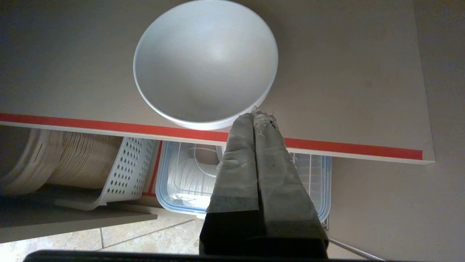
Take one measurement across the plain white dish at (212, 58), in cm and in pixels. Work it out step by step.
Physical size ≈ 12.2 cm
Endpoints: (148, 104), (264, 21)
Size in pixels = √((264 − 148)² + (104 − 21)²) = 143 px
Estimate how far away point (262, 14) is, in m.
0.284
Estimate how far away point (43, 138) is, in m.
0.332
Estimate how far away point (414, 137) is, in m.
0.221
